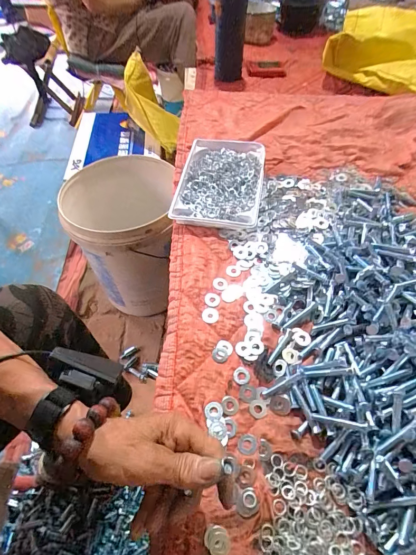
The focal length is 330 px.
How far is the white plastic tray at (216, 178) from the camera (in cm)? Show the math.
Edge pixels: (177, 184), (263, 184)
True size ≈ 16.4 cm
Size in pixels = 263 − 177 = 86 px
Depth = focal length × true size / size in pixels = 330 × 16.4 / 86 = 62.9 cm
